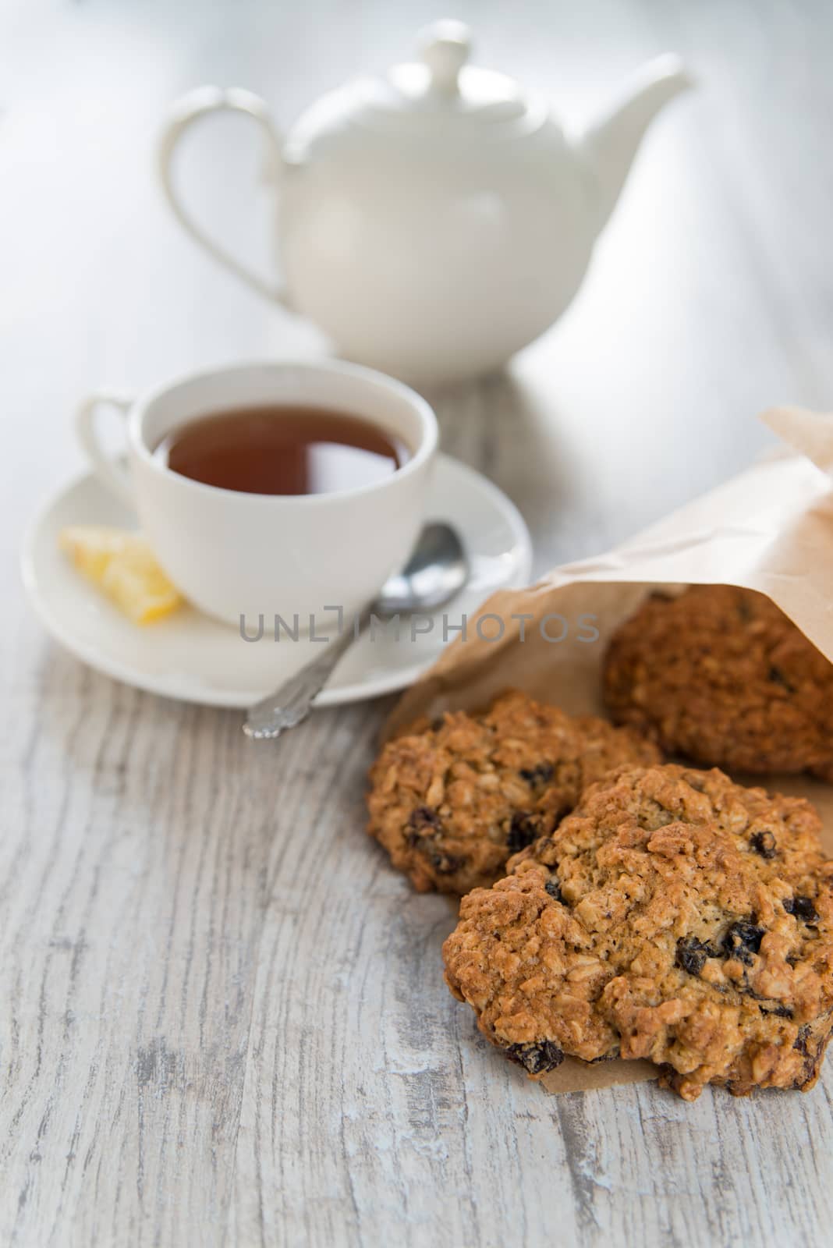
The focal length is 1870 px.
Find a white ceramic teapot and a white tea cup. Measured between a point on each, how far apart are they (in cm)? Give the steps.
White ceramic teapot: at (433, 205), depth ≈ 67.2 cm
White tea cup: at (271, 526), depth ≈ 55.1 cm
Gap in the image plane ≈ 13.1 cm
Depth gap = 67.2 - 55.1 = 12.1 cm
Distance = √(gap in the image plane² + depth gap²) = √(13.1² + 12.1²) = 17.8 cm
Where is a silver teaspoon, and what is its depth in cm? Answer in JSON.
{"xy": [393, 598], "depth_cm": 60.1}
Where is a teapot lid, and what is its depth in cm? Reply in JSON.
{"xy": [444, 93], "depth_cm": 68.0}
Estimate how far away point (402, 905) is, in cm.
51.7
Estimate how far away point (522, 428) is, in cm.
73.5
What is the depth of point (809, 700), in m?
0.55
